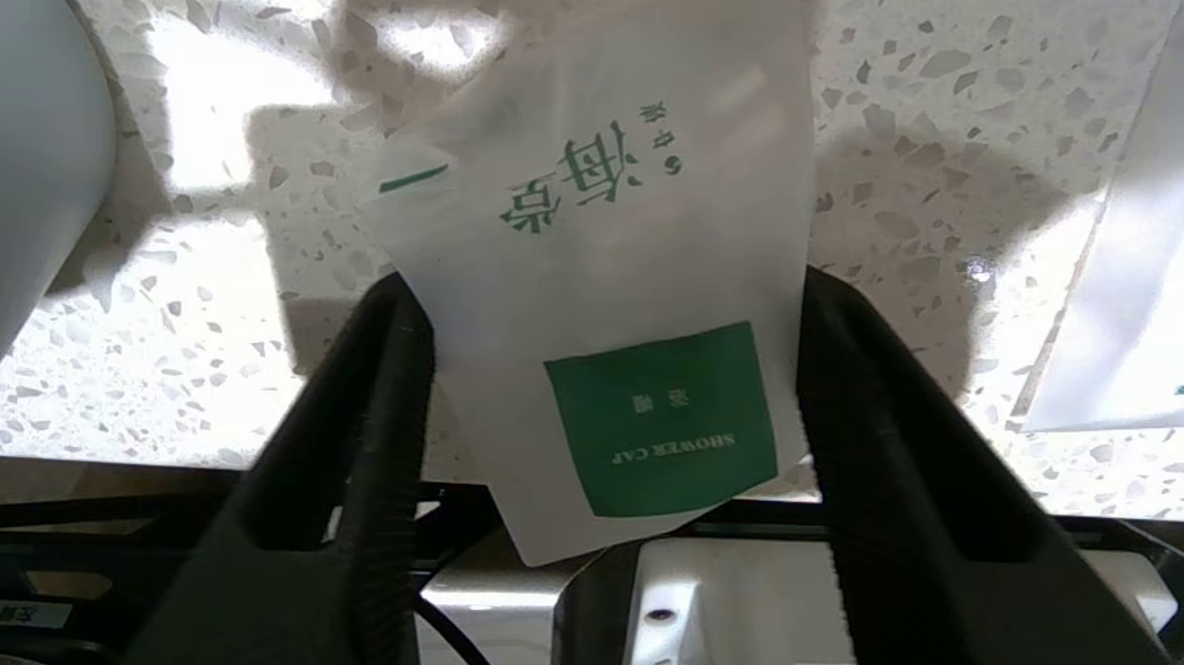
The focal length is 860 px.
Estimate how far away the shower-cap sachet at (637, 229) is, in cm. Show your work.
Real span ≈ 7.5 cm
Opposite edges: (559, 29), (742, 495)
Span in pixels = √((742 − 559)² + (495 − 29)²) = 501 px
Distance from the camera = focal length × real span ÷ span in pixels = 860 × 7.5 ÷ 501 = 12.9 cm
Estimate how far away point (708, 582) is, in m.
0.305
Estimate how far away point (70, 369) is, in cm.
15.4
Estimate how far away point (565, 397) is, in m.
0.132
